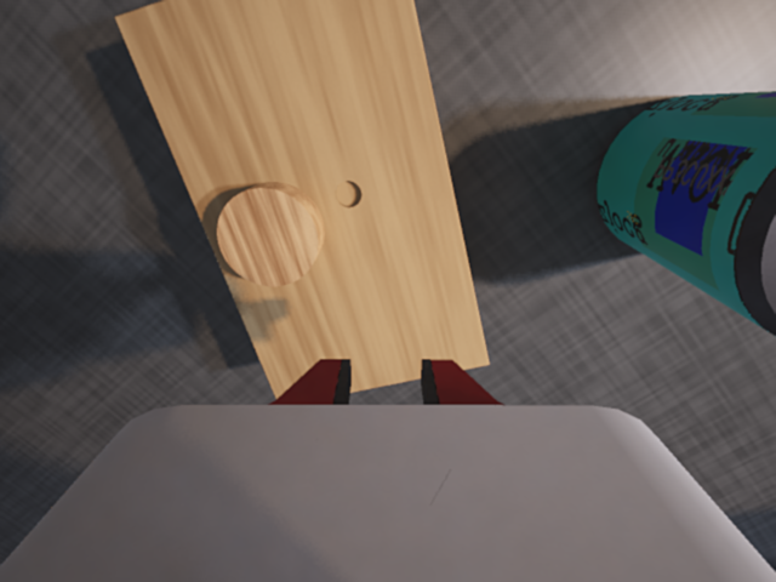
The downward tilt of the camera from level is 68 deg.
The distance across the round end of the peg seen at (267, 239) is 0.04 m.
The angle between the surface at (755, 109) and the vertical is 0 deg.
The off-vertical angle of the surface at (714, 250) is 0 deg.
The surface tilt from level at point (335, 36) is 0 deg.
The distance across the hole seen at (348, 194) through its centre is 0.01 m.
